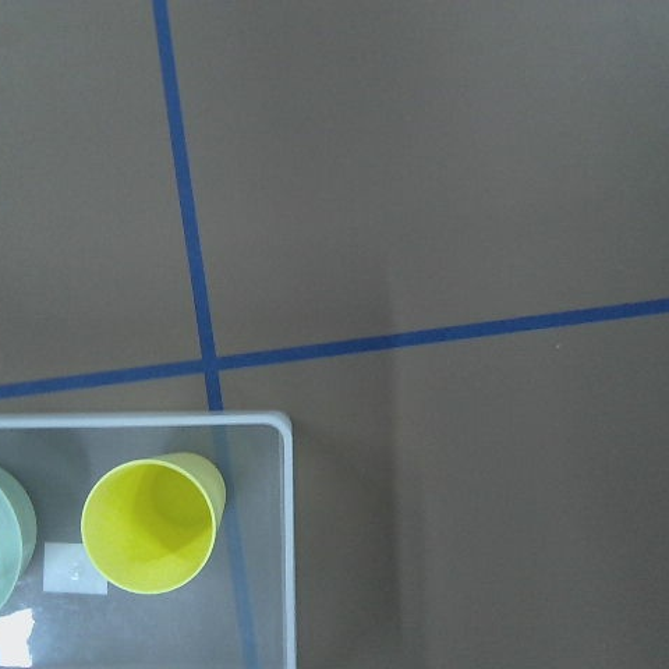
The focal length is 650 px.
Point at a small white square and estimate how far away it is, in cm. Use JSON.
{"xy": [71, 572], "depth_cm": 45.6}
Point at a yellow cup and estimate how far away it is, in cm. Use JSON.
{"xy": [151, 516], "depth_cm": 44.4}
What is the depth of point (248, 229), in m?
0.453
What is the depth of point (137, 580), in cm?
38.0
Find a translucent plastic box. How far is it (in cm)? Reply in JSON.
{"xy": [229, 619], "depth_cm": 45.3}
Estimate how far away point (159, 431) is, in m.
0.454
